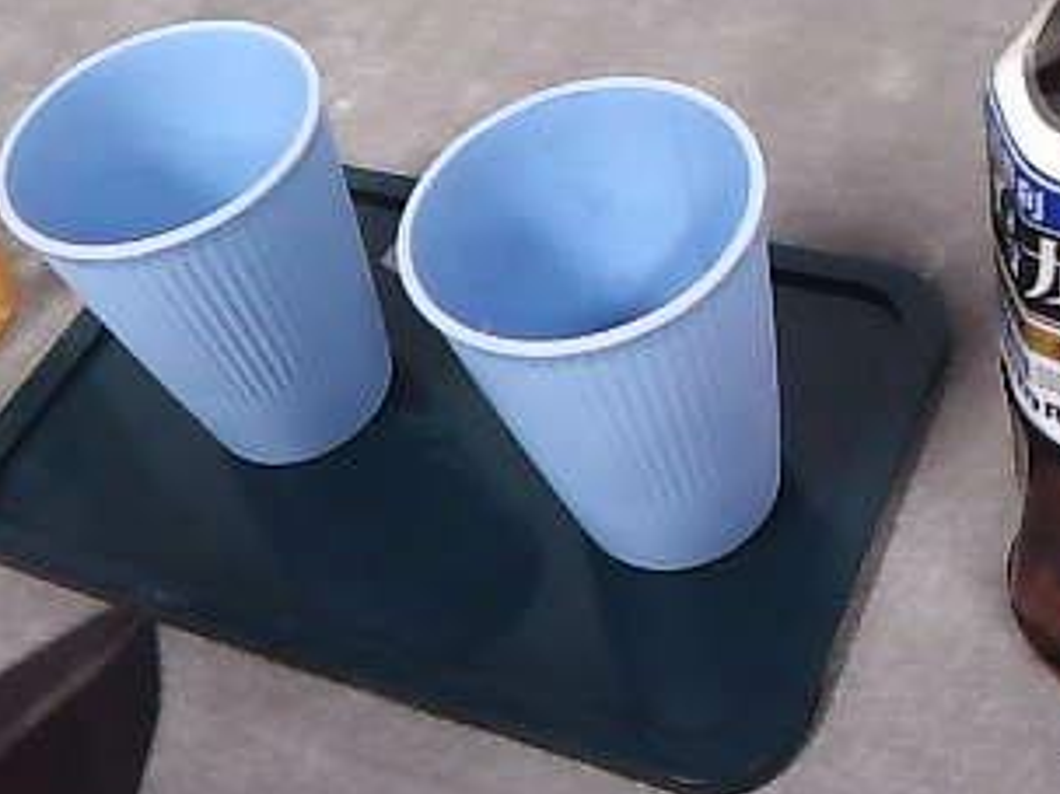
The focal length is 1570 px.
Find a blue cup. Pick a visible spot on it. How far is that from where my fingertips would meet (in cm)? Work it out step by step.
Where the fingertips would meet: pixel (648, 645), depth ≈ 12.3 cm
Blue cup: pixel (169, 176), depth ≈ 42.9 cm
Forward = object depth − fingertip depth = 42.9 − 12.3 = 30.6 cm
Right of the fingertips ≈ -12.8 cm
Down from the fingertips ≈ -5.4 cm
Distance = √(forward² + right² + down²) = √(30.6² + (-12.8)² + (-5.4)²) = 33.6 cm
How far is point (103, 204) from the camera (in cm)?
41.4
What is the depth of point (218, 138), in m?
0.43
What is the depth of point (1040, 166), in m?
0.25
